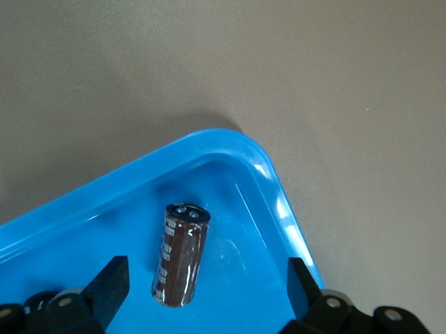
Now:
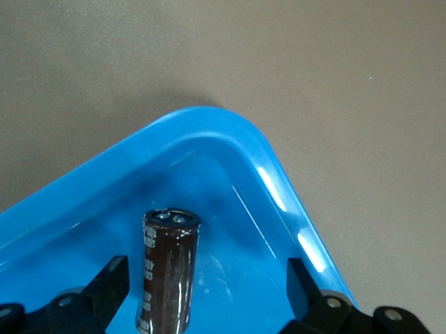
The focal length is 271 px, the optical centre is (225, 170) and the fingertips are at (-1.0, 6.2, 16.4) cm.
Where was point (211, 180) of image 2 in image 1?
[221, 183]
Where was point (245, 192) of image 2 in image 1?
[249, 196]
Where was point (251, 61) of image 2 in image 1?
[266, 86]
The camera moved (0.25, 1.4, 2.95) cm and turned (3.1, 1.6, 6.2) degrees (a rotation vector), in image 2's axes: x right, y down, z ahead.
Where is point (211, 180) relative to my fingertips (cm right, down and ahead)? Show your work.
In image 1: (221, 183)
Lens distortion: small
Corrected for the turn = (221, 183) rotated by (-3.1, -1.6, -6.2) degrees = (216, 199)
Parallax in y = 199 - 180 = 19 px
Pixels from centre = 199 - 170 = 29 px
Depth = (focal length * move down - pixels from centre * move ahead) / parallax = (271 * 1.4 - 29 * 2.95) / 19 = (379.4 - 85.55) / 19 = 293.85 / 19 = 15.5 cm
Right of the camera = (x - centre x) * depth / focal length = (211 - 225) * 15.5 / 271 = -0.8 cm
Down from the camera = (y - centre y) * depth / focal length = (180 - 170) * 15.5 / 271 = 0.6 cm
Offset = (right, down, depth) - fingertips = (-0.8, 0.6, 15.5) - (-1.0, 6.2, 16.4) = (0.2, -5.6, -0.9) cm
If I closed now, would that point be between the fingertips? no
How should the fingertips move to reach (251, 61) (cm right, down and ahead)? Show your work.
In image 1: (266, 86)
Lens distortion: small
Corrected for the turn = (266, 86) rotated by (-3.1, -1.6, -6.2) degrees = (249, 99)
Parallax in y = 99 - 61 = 38 px
Pixels from centre = 99 - 170 = -71 px
Depth = (focal length * move down - pixels from centre * move ahead) / parallax = (271 * 1.4 - (-71) * 2.95) / 38 = (379.4 - (-209.45)) / 38 = 588.85 / 38 = 15.5 cm
Right of the camera = (x - centre x) * depth / focal length = (251 - 225) * 15.5 / 271 = 1.5 cm
Down from the camera = (y - centre y) * depth / focal length = (61 - 170) * 15.5 / 271 = -6.2 cm
Offset = (right, down, depth) - fingertips = (1.5, -6.2, 15.5) - (-1.0, 6.2, 16.4) = (2.5, -12.4, -0.9) cm
If I closed now, would that point be between the fingertips? no
